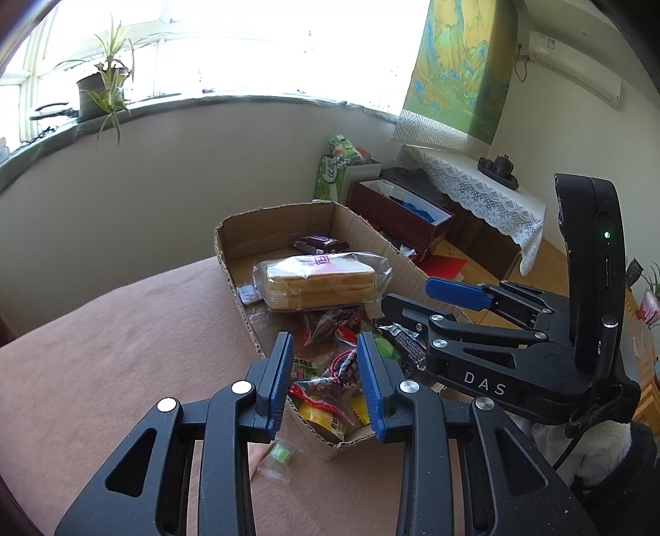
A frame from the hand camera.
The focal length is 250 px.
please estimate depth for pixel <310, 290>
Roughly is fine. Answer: about 21cm
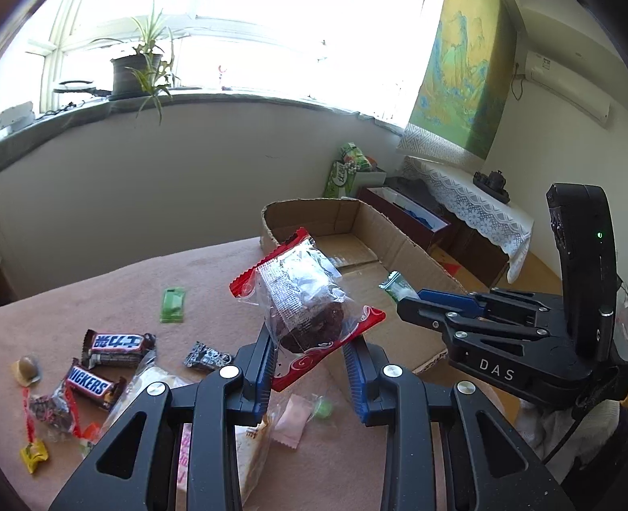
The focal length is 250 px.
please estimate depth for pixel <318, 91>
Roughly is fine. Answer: about 141cm
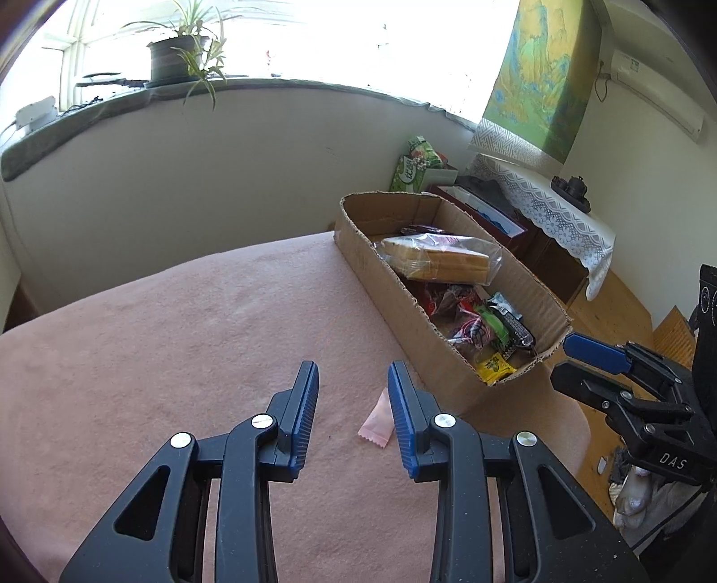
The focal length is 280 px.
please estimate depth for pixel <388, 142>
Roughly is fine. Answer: about 75cm
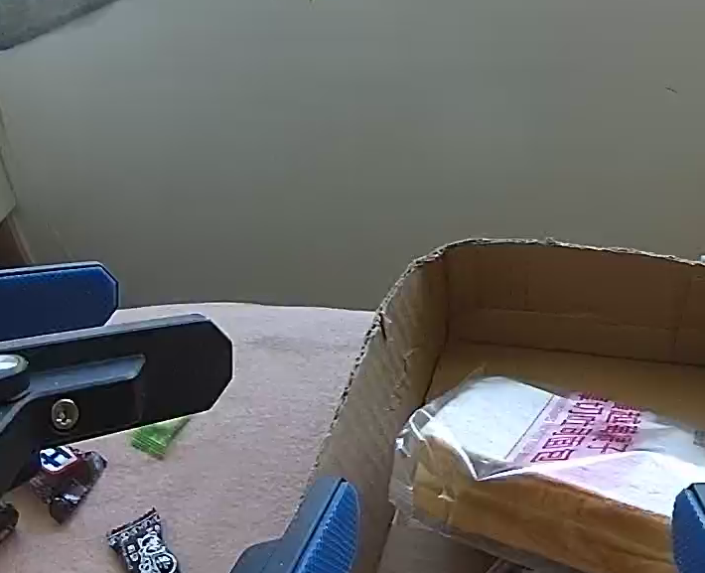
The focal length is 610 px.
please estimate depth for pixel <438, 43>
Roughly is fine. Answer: about 61cm
